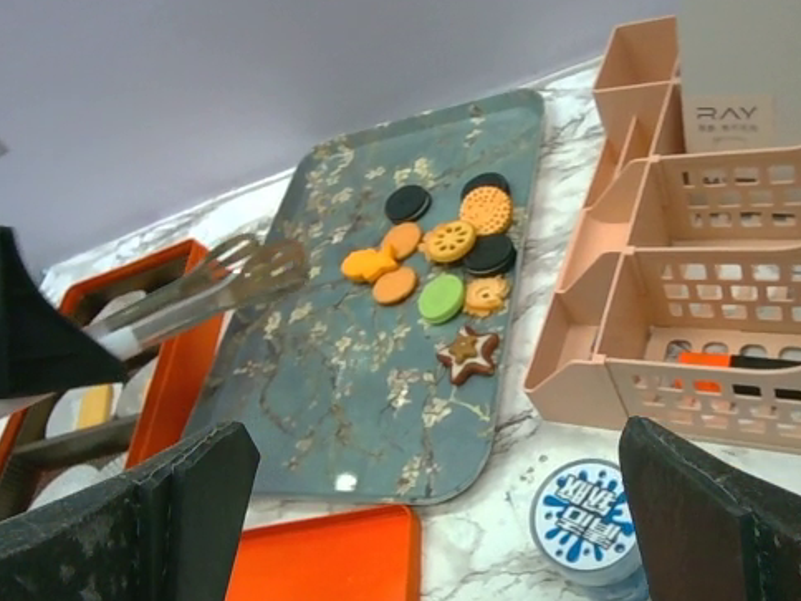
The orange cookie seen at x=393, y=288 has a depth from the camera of 23.0 in.
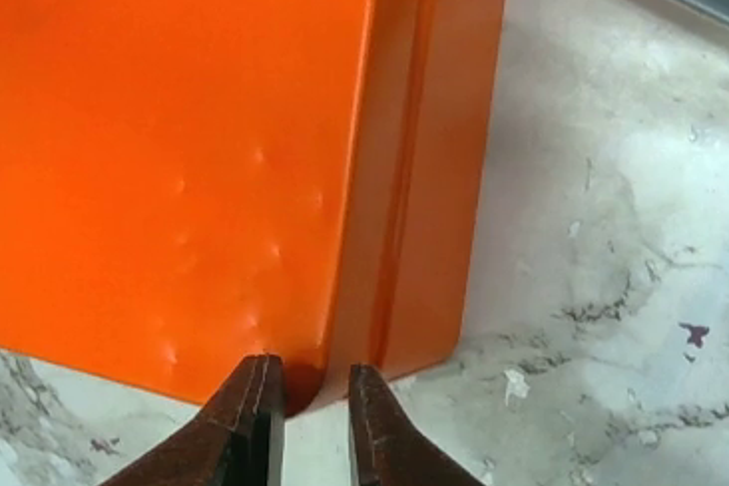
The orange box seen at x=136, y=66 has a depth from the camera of 6.5 in.
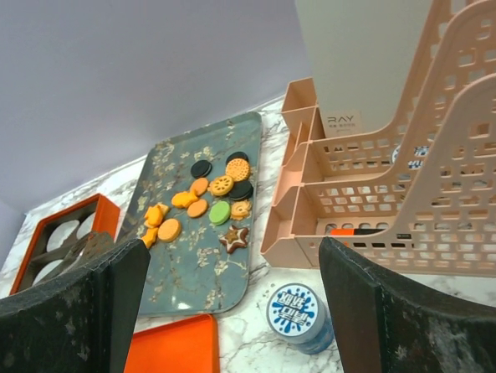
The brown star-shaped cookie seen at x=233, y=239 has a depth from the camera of 21.0 in.
